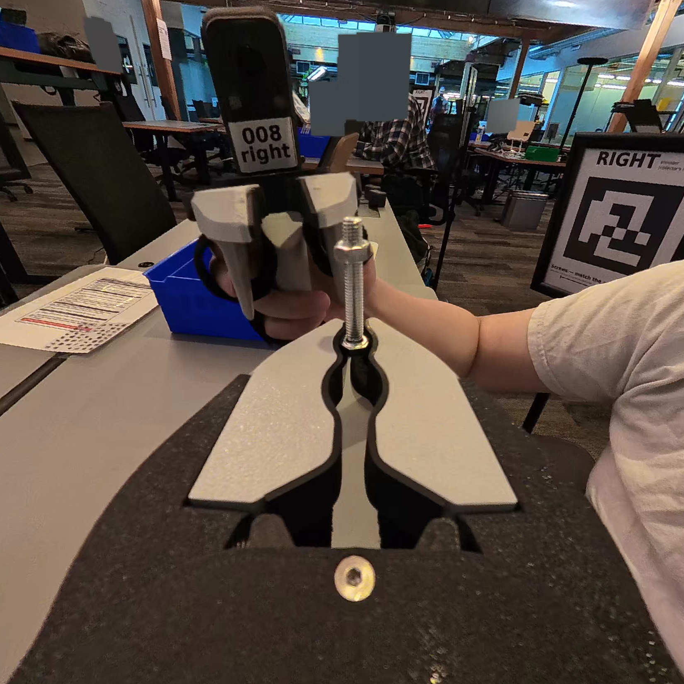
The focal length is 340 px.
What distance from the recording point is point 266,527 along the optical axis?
0.194ft

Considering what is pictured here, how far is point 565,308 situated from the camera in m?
0.330

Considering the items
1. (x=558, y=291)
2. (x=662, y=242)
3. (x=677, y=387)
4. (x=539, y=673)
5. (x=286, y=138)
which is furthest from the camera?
(x=558, y=291)

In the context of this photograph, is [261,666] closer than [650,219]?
Yes

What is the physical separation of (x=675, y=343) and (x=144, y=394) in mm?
544

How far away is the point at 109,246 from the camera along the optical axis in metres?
1.059

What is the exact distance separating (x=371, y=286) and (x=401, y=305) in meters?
0.052

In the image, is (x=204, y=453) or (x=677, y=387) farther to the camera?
(x=677, y=387)

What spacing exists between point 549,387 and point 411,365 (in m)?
0.319

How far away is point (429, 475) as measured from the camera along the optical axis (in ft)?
0.223

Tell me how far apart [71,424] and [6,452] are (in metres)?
0.054

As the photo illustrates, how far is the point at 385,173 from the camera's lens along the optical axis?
6.719ft

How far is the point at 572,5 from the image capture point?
14.708 feet

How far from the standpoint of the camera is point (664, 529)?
0.233 metres

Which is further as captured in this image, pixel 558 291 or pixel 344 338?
pixel 558 291

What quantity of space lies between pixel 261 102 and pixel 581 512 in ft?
0.812

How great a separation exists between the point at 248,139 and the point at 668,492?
15.28 inches

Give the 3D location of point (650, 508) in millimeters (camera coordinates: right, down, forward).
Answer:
(238, 127, 244)

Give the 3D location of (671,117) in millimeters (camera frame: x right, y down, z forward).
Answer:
(4892, -3339, 4709)

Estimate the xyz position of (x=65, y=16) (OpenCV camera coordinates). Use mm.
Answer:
(-3763, -4471, 4809)

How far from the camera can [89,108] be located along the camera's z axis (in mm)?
1099

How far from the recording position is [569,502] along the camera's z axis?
62 millimetres

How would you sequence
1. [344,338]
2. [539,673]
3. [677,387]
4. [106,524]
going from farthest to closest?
[677,387] > [344,338] > [106,524] > [539,673]
